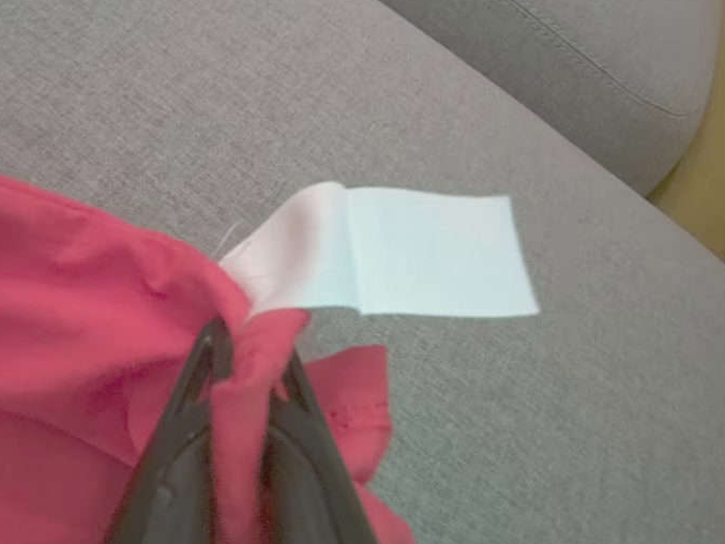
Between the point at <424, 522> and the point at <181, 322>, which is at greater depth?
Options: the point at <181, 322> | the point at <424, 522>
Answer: the point at <424, 522>
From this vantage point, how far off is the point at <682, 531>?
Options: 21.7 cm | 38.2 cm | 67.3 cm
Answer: 21.7 cm
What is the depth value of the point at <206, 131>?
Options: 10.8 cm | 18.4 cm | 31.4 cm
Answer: 18.4 cm
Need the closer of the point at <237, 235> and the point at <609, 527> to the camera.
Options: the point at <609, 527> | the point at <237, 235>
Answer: the point at <237, 235>
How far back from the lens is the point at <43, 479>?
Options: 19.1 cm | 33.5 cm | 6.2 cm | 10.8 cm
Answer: 10.8 cm
